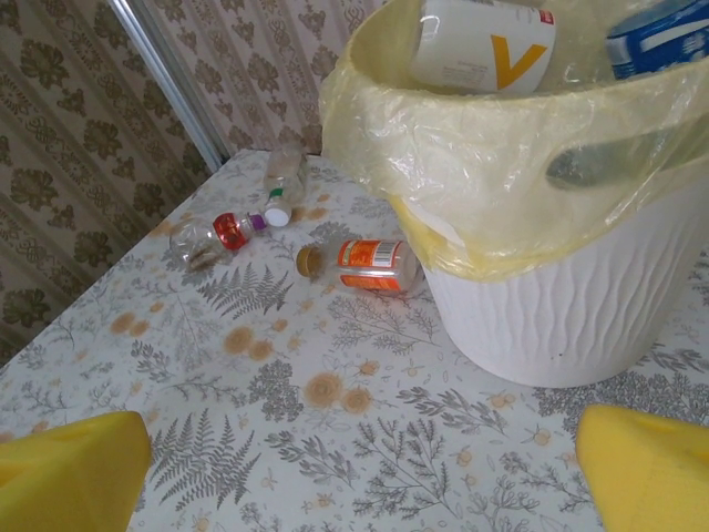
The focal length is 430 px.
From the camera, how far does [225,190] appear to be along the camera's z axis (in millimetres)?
822

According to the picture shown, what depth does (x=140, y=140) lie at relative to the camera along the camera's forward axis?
32.29 inches

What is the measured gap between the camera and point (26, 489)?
0.203 ft

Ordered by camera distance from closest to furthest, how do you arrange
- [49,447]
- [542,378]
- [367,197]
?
1. [49,447]
2. [542,378]
3. [367,197]

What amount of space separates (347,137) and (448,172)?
67mm

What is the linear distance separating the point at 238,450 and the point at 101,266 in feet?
1.769

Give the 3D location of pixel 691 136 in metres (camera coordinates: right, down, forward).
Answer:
(0.151, -0.058, 0.194)

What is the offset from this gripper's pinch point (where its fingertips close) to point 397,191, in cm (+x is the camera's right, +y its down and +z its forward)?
(2.0, -7.5, 13.5)

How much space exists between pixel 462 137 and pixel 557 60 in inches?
10.10

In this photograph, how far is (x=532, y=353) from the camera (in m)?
0.353

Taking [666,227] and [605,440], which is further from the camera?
[666,227]

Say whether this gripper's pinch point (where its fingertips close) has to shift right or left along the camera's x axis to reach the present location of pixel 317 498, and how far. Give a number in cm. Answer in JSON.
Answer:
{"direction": "left", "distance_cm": 3.8}

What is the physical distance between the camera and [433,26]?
32.2 centimetres

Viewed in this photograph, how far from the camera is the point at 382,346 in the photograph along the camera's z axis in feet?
1.579

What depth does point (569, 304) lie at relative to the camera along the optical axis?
29.4 centimetres

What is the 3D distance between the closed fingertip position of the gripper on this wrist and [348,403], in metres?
0.367

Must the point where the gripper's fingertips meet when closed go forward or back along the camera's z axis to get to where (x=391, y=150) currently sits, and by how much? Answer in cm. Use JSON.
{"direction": "forward", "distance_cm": 12.8}

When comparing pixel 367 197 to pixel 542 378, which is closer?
pixel 542 378

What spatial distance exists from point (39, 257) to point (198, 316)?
34.2 centimetres

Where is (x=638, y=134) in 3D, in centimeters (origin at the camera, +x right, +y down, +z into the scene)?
(12.4, -5.8, 18.9)

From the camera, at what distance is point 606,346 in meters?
0.336

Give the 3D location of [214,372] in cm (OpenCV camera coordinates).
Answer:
(-17.4, 13.0, 52.3)

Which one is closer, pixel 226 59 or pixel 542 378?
pixel 542 378

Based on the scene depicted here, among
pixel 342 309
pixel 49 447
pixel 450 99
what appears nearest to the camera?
pixel 49 447

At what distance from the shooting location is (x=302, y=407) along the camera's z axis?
18.01 inches

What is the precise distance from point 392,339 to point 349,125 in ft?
0.960

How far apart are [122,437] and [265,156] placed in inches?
32.89
